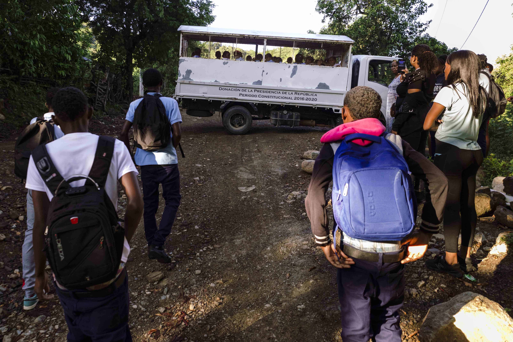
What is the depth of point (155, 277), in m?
3.217
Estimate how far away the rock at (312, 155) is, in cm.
689.5
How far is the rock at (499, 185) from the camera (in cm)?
540.2
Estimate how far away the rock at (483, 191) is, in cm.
438.7
